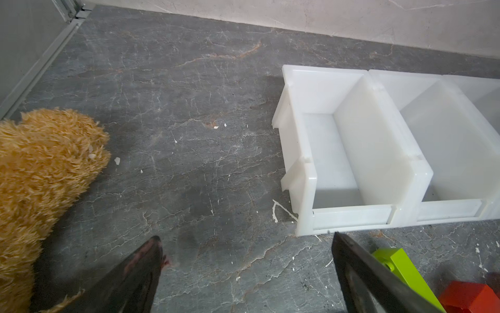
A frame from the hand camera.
[INFO] fingertips to the brown plush toy: 0.164 m
